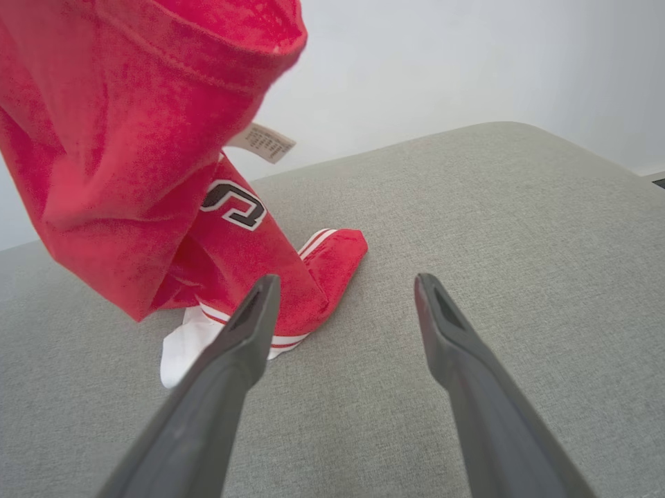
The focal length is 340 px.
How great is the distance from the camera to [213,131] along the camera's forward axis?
0.123 metres

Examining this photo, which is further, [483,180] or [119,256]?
[483,180]

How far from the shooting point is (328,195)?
38.7 centimetres

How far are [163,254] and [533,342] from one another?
0.224m

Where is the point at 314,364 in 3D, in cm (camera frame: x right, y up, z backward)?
(-1.2, -7.7, -23.0)

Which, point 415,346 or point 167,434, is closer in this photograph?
point 167,434

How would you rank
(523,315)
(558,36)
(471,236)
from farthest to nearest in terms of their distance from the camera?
(558,36)
(471,236)
(523,315)

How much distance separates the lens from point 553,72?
1.964ft

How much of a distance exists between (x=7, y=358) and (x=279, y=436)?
0.257m

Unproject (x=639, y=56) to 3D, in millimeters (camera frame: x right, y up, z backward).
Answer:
(594, 375, -590)

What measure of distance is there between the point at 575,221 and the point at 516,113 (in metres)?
0.460

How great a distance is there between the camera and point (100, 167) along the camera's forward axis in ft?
0.438

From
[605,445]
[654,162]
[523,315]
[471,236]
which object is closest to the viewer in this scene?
[605,445]

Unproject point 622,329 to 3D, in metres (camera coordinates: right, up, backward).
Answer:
(0.186, -0.052, -0.201)

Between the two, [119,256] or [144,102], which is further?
[119,256]

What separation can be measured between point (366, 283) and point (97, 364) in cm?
21.3

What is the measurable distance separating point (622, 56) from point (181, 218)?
0.836 m

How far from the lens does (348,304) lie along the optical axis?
257mm

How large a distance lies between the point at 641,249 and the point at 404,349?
0.204 m

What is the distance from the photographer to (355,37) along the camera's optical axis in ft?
1.793

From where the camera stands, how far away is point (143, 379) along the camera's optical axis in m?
0.248

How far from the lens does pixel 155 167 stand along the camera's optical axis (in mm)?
128

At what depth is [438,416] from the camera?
0.194 metres
